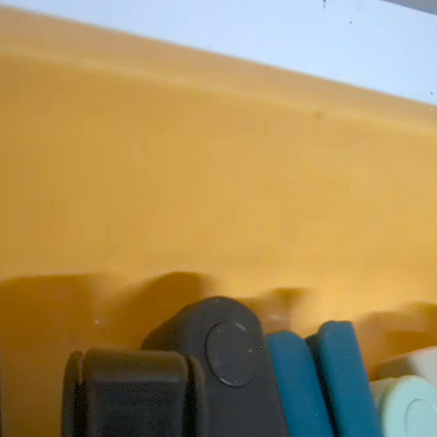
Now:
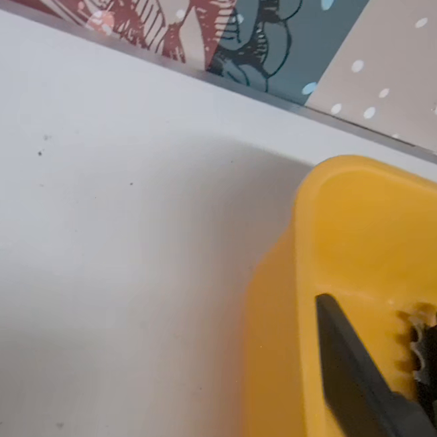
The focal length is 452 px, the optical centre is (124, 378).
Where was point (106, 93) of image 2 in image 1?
out of view
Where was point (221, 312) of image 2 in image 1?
out of view
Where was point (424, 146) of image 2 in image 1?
out of view
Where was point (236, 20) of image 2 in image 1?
out of view
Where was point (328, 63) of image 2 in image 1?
out of view
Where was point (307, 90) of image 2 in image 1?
out of view
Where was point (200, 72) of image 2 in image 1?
out of view
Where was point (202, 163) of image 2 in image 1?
out of view
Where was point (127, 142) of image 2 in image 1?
out of view
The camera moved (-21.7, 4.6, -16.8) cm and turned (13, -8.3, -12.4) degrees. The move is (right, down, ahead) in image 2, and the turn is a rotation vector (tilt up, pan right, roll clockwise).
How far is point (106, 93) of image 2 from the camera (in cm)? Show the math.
Match in image 1: out of view, so can't triangulate
Estimated depth ≈ 27.3 cm
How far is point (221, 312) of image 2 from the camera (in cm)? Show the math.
Match in image 1: out of view, so can't triangulate
Estimated depth ≈ 24.7 cm
